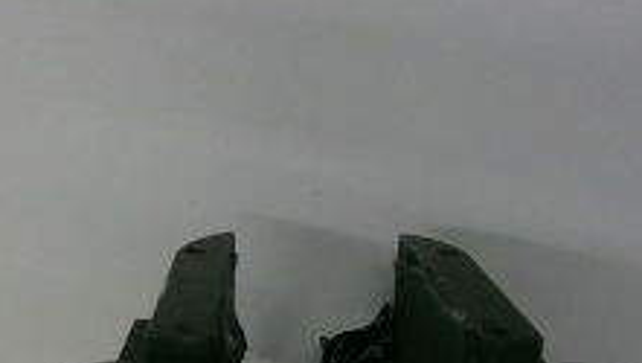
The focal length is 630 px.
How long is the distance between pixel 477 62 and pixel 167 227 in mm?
65

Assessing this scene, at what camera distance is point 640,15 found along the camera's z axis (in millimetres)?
117

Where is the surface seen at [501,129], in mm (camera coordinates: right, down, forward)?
(31, -9, 115)

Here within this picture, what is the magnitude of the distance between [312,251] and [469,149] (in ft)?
0.108

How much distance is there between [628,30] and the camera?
0.116 meters

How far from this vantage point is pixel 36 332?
0.117m

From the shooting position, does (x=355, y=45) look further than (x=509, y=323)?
Yes

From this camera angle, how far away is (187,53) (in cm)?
12.7

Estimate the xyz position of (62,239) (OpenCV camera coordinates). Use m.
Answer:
(-0.051, 0.011, 0.121)

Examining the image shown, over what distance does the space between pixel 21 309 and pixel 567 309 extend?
10.1 centimetres

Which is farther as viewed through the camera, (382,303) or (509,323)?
(382,303)

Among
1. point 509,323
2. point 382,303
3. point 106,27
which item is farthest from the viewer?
point 106,27

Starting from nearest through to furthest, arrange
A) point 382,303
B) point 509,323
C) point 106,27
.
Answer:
1. point 509,323
2. point 382,303
3. point 106,27

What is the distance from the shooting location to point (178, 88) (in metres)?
0.125

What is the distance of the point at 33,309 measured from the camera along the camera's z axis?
11.9 cm

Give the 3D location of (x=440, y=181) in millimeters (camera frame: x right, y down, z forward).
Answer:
(21, 0, 114)

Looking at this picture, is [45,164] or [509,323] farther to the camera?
[45,164]

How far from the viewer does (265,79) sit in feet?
0.404

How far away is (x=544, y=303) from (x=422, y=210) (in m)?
0.025

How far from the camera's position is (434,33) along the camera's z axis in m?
0.121

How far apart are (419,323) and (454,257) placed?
0.037 feet

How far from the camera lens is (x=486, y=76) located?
0.386 feet

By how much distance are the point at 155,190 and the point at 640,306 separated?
8.7 centimetres
